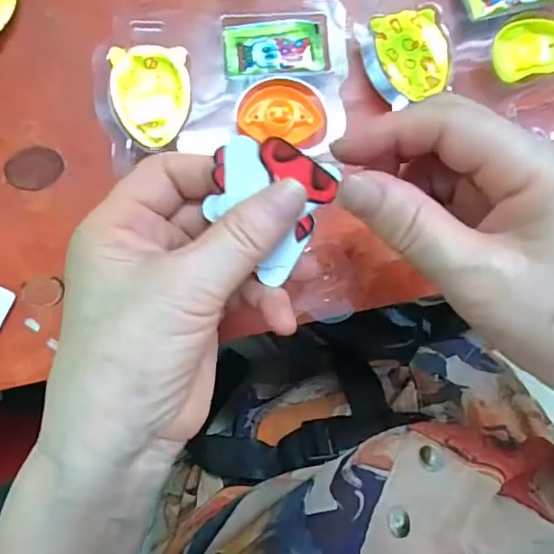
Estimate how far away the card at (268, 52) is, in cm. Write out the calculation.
Endpoints: (223, 50), (325, 43)
Real span ≈ 5.7 cm
Span in pixels = √((325 − 223)² + (50 − 43)²) = 102 px
Focal length ≈ 520 px
Depth = focal length × real span / span in pixels = 520 × 5.7 / 102 = 29.1 cm
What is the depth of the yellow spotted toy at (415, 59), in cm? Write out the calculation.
Endpoints: (403, 10), (425, 98)
Real span ≈ 5.0 cm
Span in pixels = √((425 − 403)² + (98 − 10)²) = 91 px
Depth = focal length × real span / span in pixels = 520 × 5.0 / 91 = 28.6 cm
